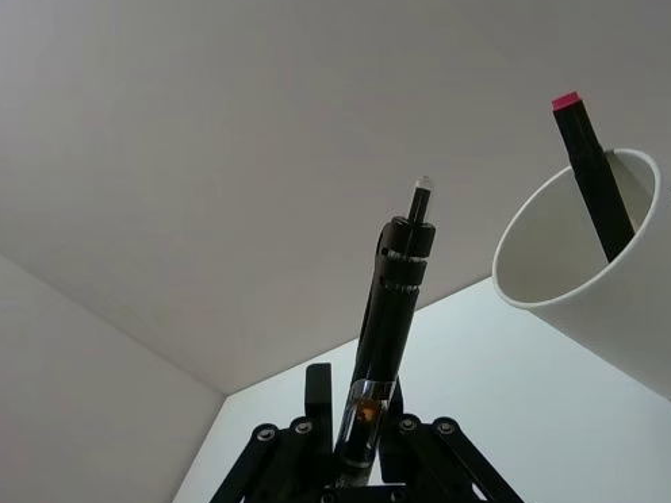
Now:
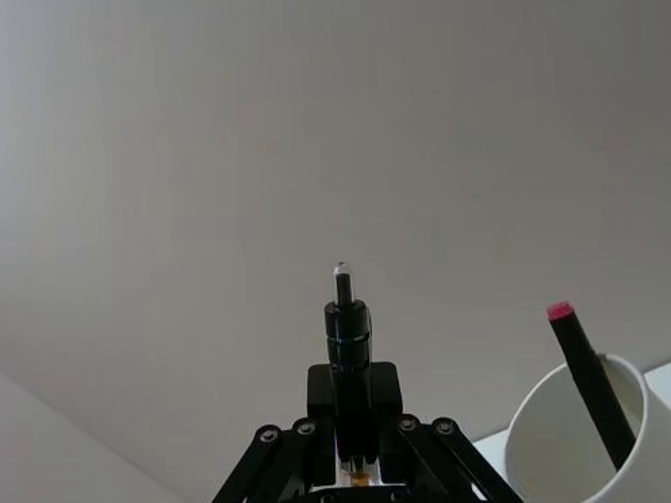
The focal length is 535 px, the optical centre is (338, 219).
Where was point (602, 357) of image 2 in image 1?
[609, 153]
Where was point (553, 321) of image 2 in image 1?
[557, 111]
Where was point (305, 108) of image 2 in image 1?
out of view
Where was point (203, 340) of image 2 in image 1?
[184, 191]
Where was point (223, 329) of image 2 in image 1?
[204, 177]
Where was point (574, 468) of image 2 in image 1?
[567, 278]
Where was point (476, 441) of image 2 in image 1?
[465, 288]
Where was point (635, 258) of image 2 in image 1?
[649, 70]
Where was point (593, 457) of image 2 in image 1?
[588, 268]
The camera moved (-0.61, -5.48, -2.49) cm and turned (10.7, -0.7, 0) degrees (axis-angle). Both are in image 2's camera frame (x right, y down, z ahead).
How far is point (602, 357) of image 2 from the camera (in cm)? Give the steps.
Match in image 1: (609, 153)
Lens distortion: small
Corrected for the turn = (609, 153) rotated by (-10.7, 0.7, 0) degrees = (616, 253)
Shift in y = 253 - 357 = -104 px
Pixels from centre = 253 - 219 = 34 px
Depth = (focal length * move down - pixels from centre * move ahead) / shift = (535 * (-5.48) - 34 * (-2.49)) / (-104) = (-2931.8 - (-84.66)) / (-104) = -2847.14 / (-104) = 27.4 cm
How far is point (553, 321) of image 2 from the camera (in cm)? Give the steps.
Match in image 1: (557, 111)
Lens distortion: small
Corrected for the turn = (557, 111) rotated by (-10.7, 0.7, 0) degrees = (560, 212)
Shift in y = 212 - 321 = -109 px
Pixels from centre = 212 - 219 = -7 px
Depth = (focal length * move down - pixels from centre * move ahead) / shift = (535 * (-5.48) - (-7) * (-2.49)) / (-109) = (-2931.8 - 17.43) / (-109) = -2949.23 / (-109) = 27.1 cm
